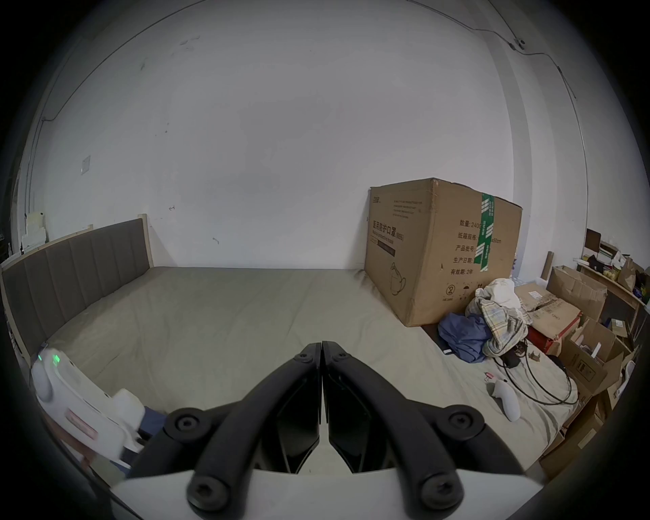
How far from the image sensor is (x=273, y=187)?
1.009 metres

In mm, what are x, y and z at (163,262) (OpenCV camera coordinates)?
(-1158, 11, 1060)

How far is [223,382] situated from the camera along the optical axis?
35.4cm

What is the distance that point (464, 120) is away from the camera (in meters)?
0.919

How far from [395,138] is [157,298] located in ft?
5.041

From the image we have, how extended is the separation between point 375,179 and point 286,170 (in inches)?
20.22

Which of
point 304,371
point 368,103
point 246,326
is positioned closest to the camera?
point 304,371

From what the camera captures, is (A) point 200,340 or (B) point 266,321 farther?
(B) point 266,321

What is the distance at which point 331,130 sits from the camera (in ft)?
3.063

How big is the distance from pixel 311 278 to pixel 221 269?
1.821 ft

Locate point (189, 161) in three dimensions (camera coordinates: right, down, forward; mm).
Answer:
(-839, -611, 896)

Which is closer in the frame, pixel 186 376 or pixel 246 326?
pixel 186 376

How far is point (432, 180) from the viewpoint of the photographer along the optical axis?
0.475 meters

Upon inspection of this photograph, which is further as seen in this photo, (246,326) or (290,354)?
(246,326)

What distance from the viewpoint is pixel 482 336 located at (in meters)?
0.423

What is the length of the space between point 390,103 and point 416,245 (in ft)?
3.226

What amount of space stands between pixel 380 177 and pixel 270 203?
0.660 m

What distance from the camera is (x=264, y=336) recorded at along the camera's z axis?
537mm

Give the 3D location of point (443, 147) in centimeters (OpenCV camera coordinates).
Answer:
(80.1, -76.6, 98.8)

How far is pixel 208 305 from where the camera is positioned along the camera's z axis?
2.174 ft

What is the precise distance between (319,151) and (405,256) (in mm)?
746

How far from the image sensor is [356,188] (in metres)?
1.051

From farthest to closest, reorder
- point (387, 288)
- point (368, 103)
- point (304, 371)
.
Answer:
point (368, 103) → point (387, 288) → point (304, 371)
